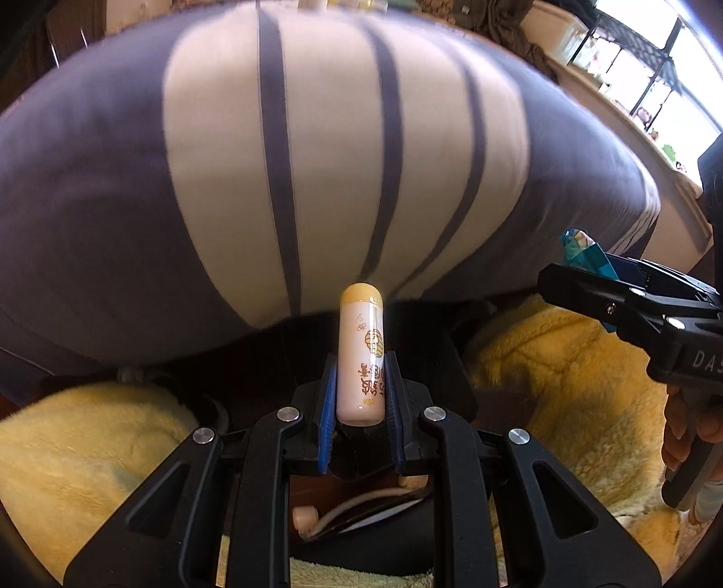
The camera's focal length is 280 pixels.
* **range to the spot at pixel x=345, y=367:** 0.108 meters
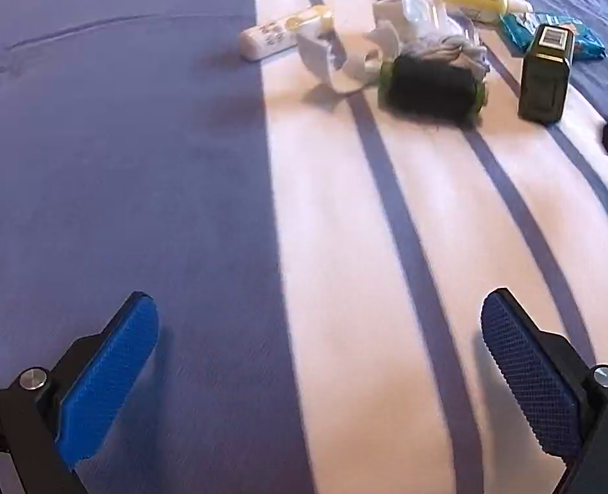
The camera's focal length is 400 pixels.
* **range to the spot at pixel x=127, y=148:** 0.174 meters
